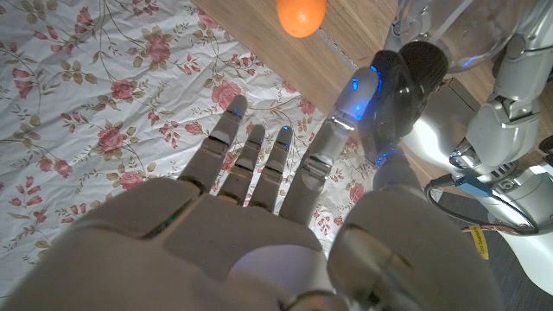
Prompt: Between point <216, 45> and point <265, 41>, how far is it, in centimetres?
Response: Roughly 14.8 cm.

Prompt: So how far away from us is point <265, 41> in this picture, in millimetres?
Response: I'd estimate 484 mm.

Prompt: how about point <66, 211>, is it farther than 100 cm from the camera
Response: no

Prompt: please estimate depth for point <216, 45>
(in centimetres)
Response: It's roughly 53.2 cm from the lens.

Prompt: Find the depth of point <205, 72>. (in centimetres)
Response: 53.0 cm or so.

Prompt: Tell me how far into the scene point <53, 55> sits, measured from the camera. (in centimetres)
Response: Roughly 42.2 cm from the viewpoint.

